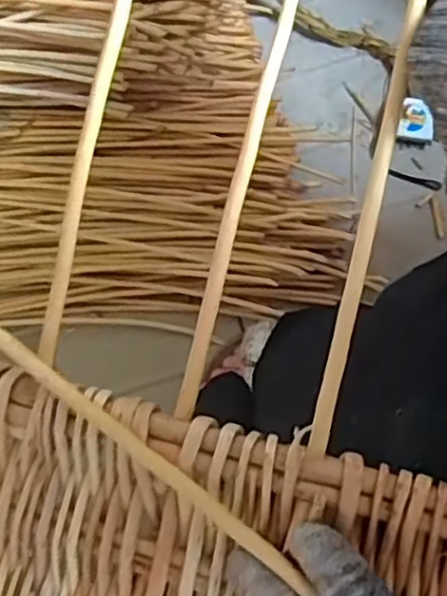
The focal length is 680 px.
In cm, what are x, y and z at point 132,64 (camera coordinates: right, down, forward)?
(-9.2, -23.7, 65.8)

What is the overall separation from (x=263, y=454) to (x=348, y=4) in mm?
758

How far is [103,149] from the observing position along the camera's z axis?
0.760 m

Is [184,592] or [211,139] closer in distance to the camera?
[184,592]

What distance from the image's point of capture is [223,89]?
0.761m

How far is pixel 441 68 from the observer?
19.3cm

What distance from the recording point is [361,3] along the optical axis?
0.843 meters

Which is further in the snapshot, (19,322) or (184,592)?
(19,322)

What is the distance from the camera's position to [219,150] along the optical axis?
2.451ft

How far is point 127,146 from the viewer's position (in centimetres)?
75.8

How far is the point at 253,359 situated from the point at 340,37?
0.419 meters

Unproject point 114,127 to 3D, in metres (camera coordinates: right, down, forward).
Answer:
(-0.123, -0.196, 0.755)

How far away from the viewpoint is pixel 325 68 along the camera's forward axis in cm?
83.3

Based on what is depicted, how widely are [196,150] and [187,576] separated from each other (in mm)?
548

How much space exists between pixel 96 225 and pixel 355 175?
0.306m

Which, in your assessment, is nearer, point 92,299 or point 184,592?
point 184,592

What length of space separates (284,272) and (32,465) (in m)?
0.495

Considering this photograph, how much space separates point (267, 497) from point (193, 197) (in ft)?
1.752

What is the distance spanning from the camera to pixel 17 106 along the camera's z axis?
746mm

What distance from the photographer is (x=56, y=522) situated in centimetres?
28.3

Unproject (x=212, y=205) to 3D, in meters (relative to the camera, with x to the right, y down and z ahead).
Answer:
(-0.012, -0.106, 0.748)
